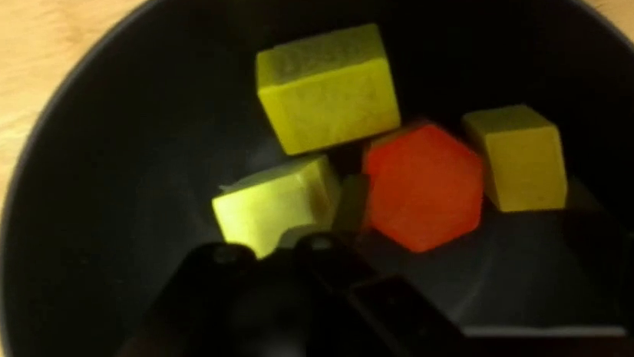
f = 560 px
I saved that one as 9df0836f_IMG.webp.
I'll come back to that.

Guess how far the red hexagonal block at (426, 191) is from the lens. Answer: The red hexagonal block at (426, 191) sits about 16.1cm away.
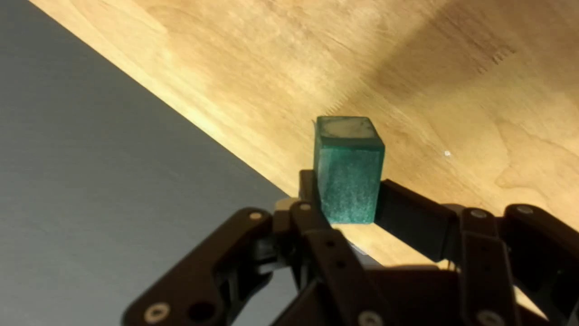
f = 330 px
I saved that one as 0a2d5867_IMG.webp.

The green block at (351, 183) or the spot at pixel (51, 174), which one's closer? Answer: The green block at (351, 183).
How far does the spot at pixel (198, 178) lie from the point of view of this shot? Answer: Close to 37.8cm.
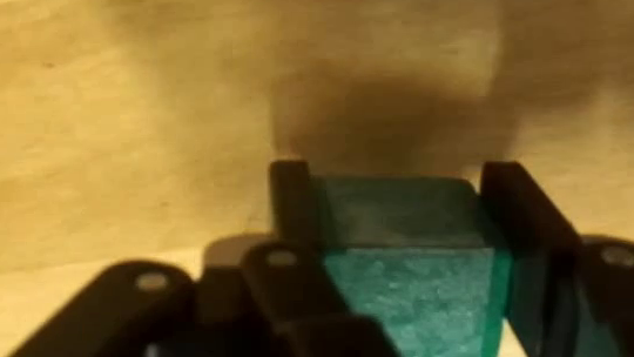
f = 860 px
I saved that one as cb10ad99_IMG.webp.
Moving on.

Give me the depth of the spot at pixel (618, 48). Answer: Maybe 16.6cm.
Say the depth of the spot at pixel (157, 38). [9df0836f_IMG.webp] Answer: It's about 13.7cm away.
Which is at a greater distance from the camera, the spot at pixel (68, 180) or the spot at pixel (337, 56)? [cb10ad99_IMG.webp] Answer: It's the spot at pixel (68, 180).
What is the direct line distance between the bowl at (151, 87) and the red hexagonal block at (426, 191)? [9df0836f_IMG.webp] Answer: About 8.0cm apart.
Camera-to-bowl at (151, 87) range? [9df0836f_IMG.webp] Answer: Looks like 15.3cm.
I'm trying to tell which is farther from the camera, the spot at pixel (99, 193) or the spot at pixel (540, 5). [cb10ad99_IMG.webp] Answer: The spot at pixel (99, 193) lies farther out.
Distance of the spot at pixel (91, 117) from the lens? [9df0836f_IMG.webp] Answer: About 14.4cm from the camera.
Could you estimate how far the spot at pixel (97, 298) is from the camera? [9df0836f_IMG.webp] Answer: Somewhere near 16.3cm.
